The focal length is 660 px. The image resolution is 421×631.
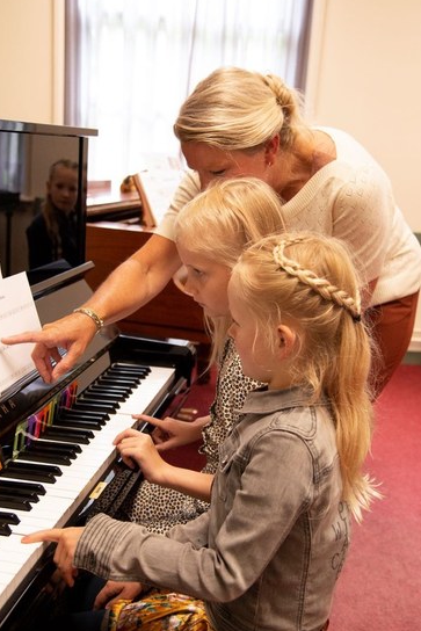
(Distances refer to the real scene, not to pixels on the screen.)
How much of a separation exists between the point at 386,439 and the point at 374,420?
7.93 feet

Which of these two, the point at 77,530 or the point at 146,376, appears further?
the point at 146,376

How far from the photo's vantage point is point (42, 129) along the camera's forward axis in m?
1.68

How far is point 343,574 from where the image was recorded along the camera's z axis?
2.39m

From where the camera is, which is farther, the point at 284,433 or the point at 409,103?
the point at 409,103

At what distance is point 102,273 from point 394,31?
2.80 metres

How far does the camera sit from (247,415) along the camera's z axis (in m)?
1.11

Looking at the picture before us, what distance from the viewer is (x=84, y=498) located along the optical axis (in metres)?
1.27

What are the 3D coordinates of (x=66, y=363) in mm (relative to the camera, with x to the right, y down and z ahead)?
(-319, 107, 1465)

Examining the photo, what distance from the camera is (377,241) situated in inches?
69.1

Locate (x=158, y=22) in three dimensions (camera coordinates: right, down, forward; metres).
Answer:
(-0.35, -1.94, 4.43)

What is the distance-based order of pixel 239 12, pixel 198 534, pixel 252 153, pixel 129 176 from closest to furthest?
pixel 198 534 < pixel 252 153 < pixel 129 176 < pixel 239 12

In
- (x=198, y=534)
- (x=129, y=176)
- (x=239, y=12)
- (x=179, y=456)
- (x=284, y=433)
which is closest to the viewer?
(x=284, y=433)

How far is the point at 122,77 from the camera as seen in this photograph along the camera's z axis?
14.8ft

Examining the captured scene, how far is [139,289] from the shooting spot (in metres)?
1.85

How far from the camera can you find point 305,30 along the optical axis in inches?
174

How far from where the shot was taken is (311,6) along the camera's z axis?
4.37 meters

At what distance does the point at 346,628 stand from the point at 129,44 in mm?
3780

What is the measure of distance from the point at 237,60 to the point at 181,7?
1.63 ft

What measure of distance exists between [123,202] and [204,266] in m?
1.90

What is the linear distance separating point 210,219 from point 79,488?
0.59 m

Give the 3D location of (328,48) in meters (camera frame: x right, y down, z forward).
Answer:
(0.78, -1.76, 4.41)

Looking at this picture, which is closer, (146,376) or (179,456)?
(146,376)
